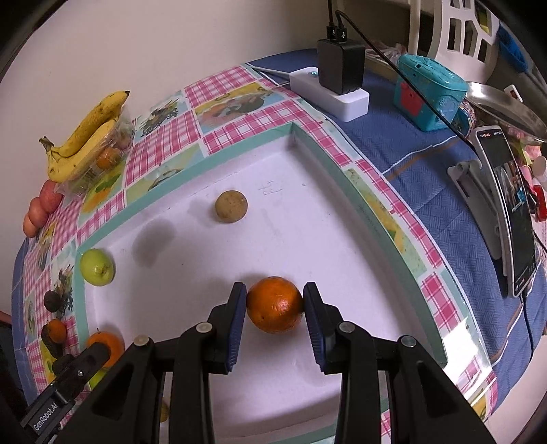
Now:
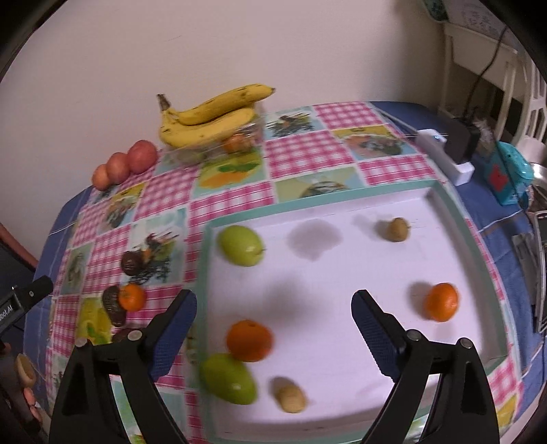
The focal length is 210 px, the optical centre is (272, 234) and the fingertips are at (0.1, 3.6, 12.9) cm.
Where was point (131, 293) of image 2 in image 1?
[53, 328]
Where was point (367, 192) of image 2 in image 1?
[199, 168]
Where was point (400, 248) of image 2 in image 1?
[238, 228]
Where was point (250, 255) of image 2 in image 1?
[97, 275]
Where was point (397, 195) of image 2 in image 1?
[243, 158]
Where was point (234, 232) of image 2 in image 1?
[83, 258]
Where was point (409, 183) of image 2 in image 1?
[253, 138]
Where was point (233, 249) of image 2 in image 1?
[85, 273]
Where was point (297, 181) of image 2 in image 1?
[144, 182]
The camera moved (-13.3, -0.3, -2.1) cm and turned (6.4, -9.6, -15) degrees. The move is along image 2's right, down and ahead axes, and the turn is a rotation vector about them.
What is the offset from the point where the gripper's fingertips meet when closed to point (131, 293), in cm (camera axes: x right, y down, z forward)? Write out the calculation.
Match in image 1: (53, 328)
Lens distortion: too large to triangulate
Depth ≈ 20.1 cm
Right of the camera ≈ -16.7 cm
Down from the camera ≈ 7.0 cm
Offset = (right, down, depth) - fingertips = (-16.7, 7.0, 20.1) - (0.1, 3.6, 12.9) = (-16.8, 3.4, 7.2) cm
Between the fingers? no
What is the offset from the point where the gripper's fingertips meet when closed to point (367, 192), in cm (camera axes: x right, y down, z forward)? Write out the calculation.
Match in image 1: (199, 168)
Lens distortion: too large to triangulate
Depth ≈ 21.4 cm
Right of the camera ≈ 10.6 cm
Down from the camera ≈ -4.7 cm
Offset = (right, down, depth) - fingertips = (10.6, -4.7, 21.4) - (0.1, 3.6, 12.9) = (10.5, -8.3, 8.5) cm
Between the fingers? no
